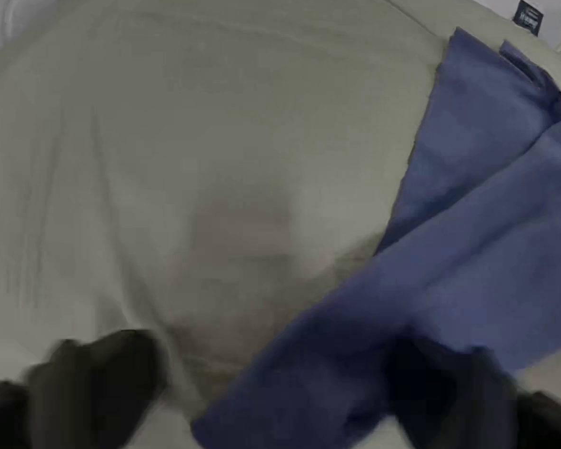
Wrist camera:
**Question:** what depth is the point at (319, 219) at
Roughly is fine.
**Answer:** Roughly 134 mm.

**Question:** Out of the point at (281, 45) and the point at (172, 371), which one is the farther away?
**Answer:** It would be the point at (281, 45).

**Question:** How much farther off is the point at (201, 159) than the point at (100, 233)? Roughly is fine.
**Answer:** Estimated 23 mm.

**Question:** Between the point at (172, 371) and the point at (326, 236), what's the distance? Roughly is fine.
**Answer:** Somewhere around 95 mm.

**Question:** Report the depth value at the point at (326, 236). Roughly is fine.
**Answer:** Its depth is about 130 mm.

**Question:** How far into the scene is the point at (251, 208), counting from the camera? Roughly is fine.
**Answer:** Roughly 134 mm.

